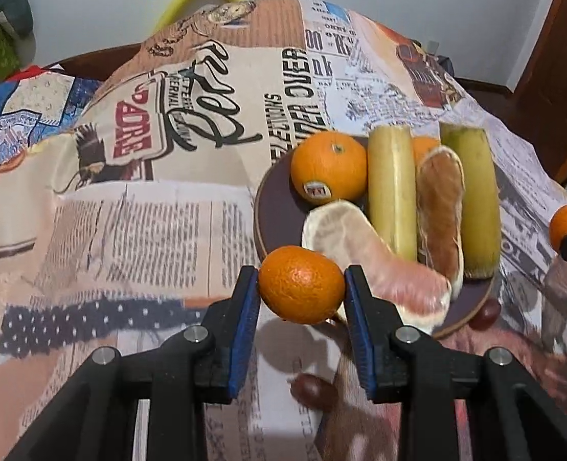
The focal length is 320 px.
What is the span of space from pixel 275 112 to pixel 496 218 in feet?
0.918

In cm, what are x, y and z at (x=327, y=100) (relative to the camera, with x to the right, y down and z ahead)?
(5.9, -17.6, 39.7)

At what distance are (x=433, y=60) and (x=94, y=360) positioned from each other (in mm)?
730

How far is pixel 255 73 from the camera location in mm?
419

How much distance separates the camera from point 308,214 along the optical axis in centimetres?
23.9

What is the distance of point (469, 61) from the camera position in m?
1.574

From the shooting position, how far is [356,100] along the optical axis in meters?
0.402

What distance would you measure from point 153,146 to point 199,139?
4.7cm

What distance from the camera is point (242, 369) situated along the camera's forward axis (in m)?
0.078

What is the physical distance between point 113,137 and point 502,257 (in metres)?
0.379

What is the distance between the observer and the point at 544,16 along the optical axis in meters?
1.161

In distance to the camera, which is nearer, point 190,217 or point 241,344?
point 241,344

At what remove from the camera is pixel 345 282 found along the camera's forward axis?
114 mm

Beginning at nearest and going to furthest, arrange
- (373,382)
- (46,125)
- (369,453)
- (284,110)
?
1. (373,382)
2. (369,453)
3. (284,110)
4. (46,125)

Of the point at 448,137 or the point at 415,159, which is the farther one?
the point at 415,159

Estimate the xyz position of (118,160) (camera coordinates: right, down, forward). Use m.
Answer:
(-0.148, -0.058, 0.248)

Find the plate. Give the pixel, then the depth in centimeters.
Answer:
[274, 193], 23.5 centimeters

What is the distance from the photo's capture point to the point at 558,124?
4.519 feet
